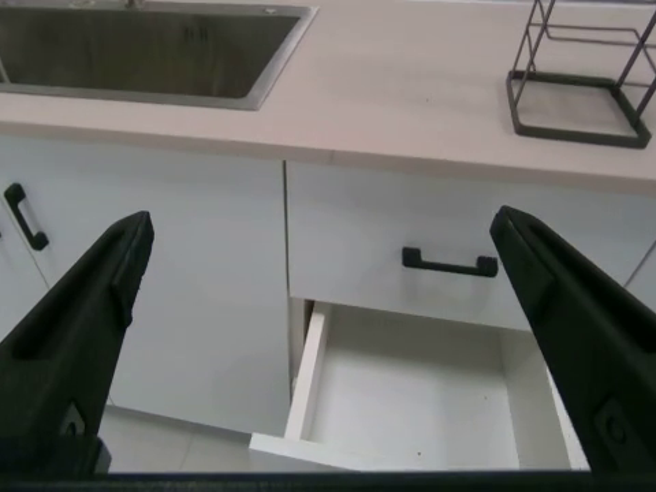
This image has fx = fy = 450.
Input: Camera-to-spot at pixel [457, 181] range?
Output: 45.2 centimeters
Input: If I'm looking through this camera, how far away is the spot at pixel [339, 160]?
Output: 43.2 centimeters
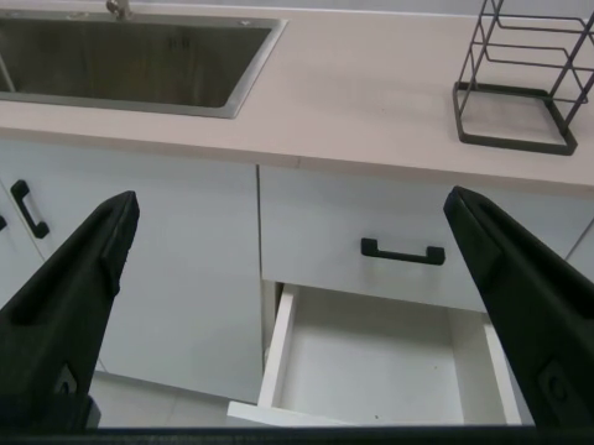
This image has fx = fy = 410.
Input: Camera-to-spot at pixel [183, 78] range?
Output: 85.6 centimeters
Input: If I'm looking through this camera, how far away is the spot at pixel [474, 113]?
Output: 53.6 centimeters
